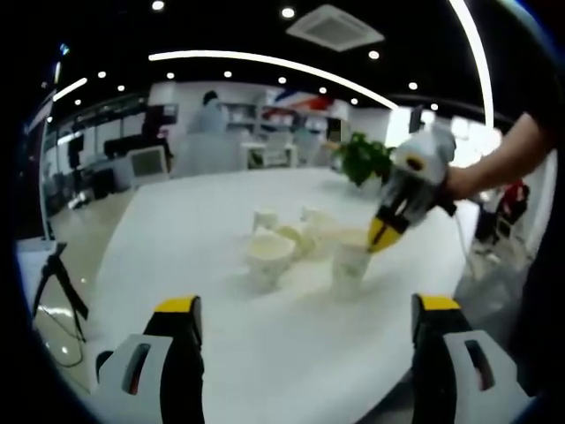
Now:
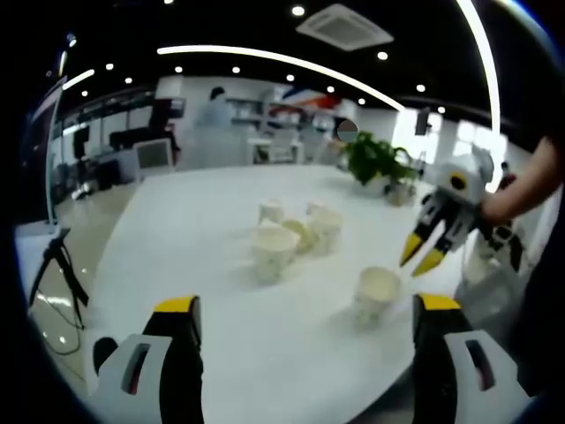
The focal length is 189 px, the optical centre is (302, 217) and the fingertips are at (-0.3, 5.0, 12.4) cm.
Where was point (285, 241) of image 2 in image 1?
[279, 249]
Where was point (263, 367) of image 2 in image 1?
[264, 374]
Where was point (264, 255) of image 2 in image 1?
[259, 264]
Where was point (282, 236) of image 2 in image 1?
[276, 244]
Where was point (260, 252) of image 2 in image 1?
[255, 261]
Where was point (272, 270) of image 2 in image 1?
[267, 279]
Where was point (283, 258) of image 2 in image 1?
[279, 266]
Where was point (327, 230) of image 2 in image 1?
[322, 236]
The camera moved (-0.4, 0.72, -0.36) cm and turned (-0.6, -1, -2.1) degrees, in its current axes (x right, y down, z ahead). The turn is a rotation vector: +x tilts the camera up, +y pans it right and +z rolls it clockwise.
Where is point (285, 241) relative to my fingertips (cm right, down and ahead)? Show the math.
In image 1: (279, 249)
Lens distortion: small
Without the rotation = (279, 249) rotated by (0.6, 1, 2.1) degrees = (281, 246)
Shift in y = 246 - 241 = 5 px, too small to triangulate
Depth by eye ≈ 30.5 cm
Right of the camera = (x - centre x) * depth / focal length = (285 - 302) * 30.5 / 189 = -2.7 cm
Down from the camera = (y - centre y) * depth / focal length = (241 - 217) * 30.5 / 189 = 3.9 cm
From the fingertips = (right, down, depth) - fingertips = (-2.7, 3.9, 30.5) - (-0.3, 5.0, 12.4) = (-2.4, -1.1, 18.1) cm
Between the fingers? no
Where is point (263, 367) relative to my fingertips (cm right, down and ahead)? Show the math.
In image 1: (264, 374)
Lens distortion: too large to triangulate
Depth by eye ≈ 17.9 cm
Right of the camera ≈ -4.9 cm
Down from the camera ≈ 18.9 cm
From the fingertips = (right, down, depth) - fingertips = (-4.9, 18.9, 17.9) - (-0.3, 5.0, 12.4) = (-4.6, 13.9, 5.5) cm
Between the fingers? no
